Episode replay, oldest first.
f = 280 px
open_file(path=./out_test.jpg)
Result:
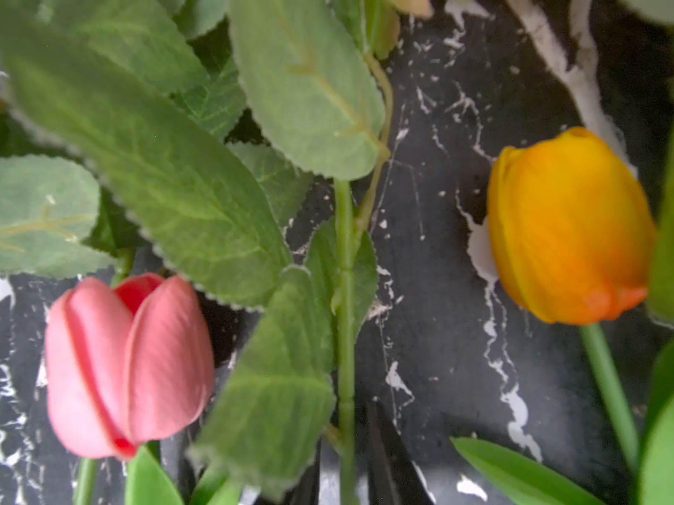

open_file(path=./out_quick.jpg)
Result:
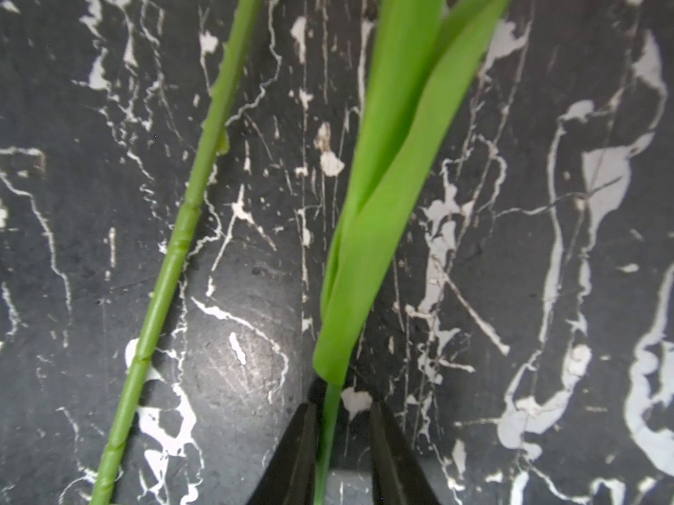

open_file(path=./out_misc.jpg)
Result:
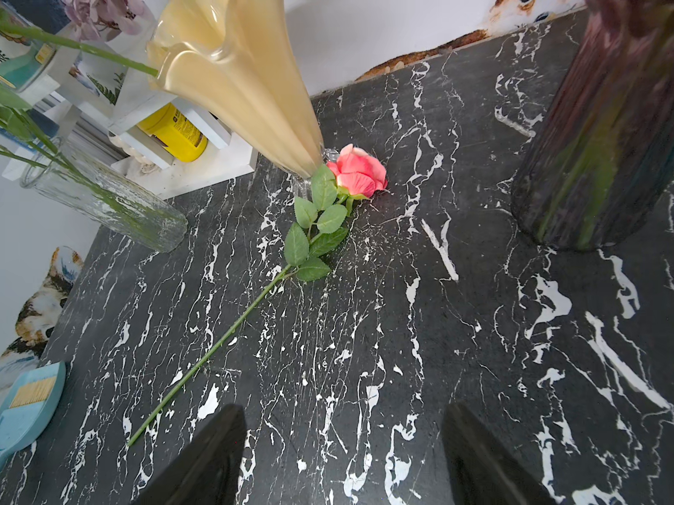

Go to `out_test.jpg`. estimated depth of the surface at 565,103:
82mm
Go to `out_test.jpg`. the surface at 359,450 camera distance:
72mm
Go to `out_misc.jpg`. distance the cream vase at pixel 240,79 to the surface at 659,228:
380mm
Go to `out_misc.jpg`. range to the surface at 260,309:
388mm
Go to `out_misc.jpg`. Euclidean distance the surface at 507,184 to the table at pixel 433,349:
189mm
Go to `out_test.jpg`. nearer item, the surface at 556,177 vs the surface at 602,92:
The surface at 556,177
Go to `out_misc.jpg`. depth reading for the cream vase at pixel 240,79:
242mm
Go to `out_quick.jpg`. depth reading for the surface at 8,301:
90mm
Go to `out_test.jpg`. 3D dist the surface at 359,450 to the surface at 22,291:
121mm
